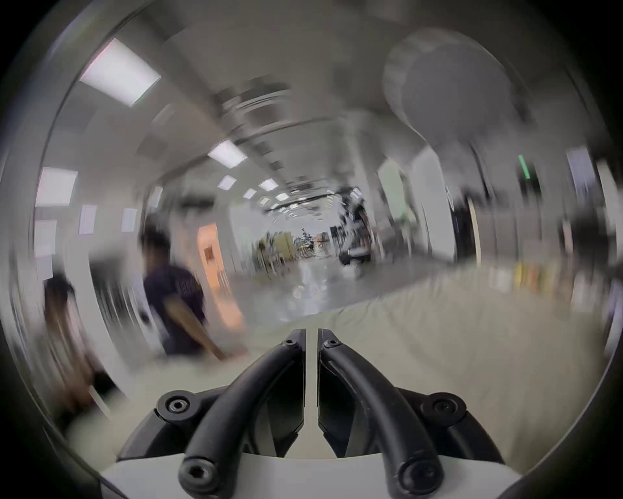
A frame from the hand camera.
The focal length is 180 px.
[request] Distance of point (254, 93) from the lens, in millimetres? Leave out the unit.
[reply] 2338
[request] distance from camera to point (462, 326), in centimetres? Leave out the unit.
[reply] 43.7
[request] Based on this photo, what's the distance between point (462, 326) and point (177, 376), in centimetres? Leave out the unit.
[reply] 119.0
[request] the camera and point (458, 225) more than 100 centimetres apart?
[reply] Yes
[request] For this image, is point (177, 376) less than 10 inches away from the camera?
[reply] No
